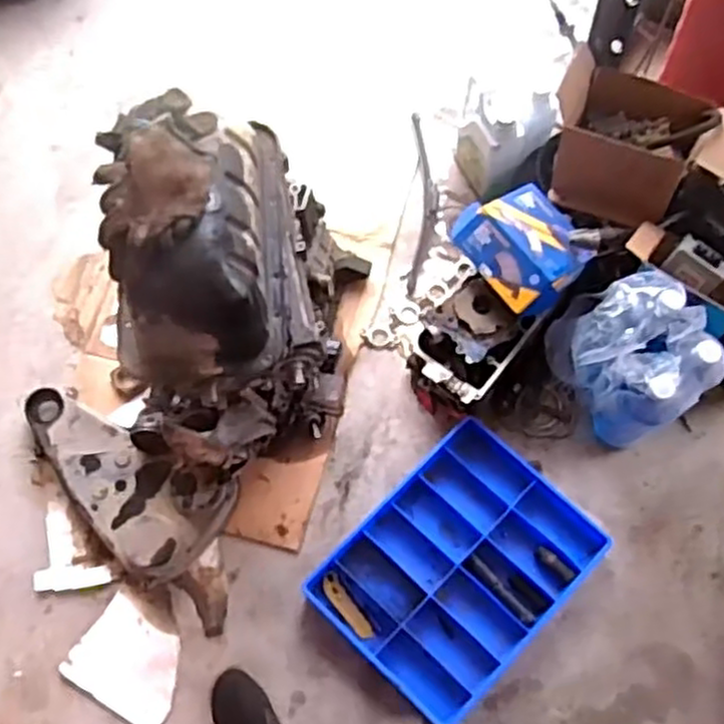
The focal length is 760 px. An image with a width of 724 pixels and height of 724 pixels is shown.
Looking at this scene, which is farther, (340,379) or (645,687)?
(340,379)

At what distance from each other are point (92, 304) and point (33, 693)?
75.0 centimetres

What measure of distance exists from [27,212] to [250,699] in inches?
43.80

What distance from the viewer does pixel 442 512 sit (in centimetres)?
137.1

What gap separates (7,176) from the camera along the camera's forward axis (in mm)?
1728

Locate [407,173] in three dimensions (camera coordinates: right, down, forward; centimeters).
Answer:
(10.7, -41.7, 175.1)

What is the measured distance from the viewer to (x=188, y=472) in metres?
1.37

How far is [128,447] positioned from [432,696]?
0.70 metres

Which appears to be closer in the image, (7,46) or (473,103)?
(473,103)

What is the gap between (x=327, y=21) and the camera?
1.79 metres

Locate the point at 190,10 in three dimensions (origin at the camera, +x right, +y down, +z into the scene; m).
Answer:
(-0.392, -0.804, 1.868)

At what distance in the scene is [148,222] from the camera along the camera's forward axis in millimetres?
942

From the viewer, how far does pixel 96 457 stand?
4.656 ft

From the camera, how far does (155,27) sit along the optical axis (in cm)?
185.7

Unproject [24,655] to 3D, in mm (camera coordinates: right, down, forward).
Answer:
(-601, 528, 1358)

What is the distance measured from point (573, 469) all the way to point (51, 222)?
3.937 feet

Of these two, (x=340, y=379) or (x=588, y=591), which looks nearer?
(x=588, y=591)

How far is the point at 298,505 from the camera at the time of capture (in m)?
1.42

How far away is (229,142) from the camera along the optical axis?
104.2 cm

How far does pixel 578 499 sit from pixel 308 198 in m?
0.76

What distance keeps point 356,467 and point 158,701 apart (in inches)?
21.15

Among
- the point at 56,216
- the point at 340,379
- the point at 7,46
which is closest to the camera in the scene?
the point at 340,379

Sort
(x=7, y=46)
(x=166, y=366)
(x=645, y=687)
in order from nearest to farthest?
(x=166, y=366) → (x=645, y=687) → (x=7, y=46)
